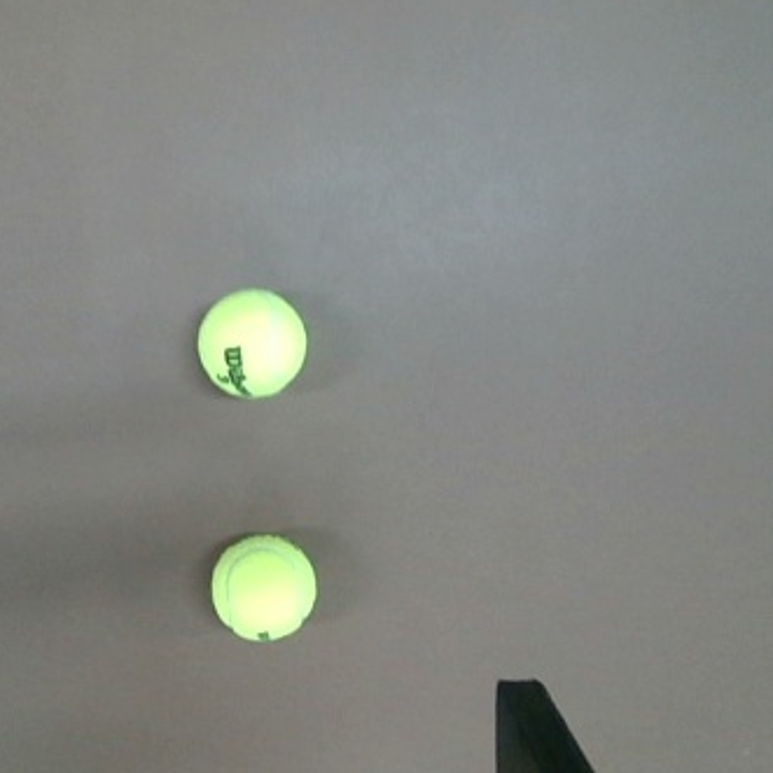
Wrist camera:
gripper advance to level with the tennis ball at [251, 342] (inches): 15.2
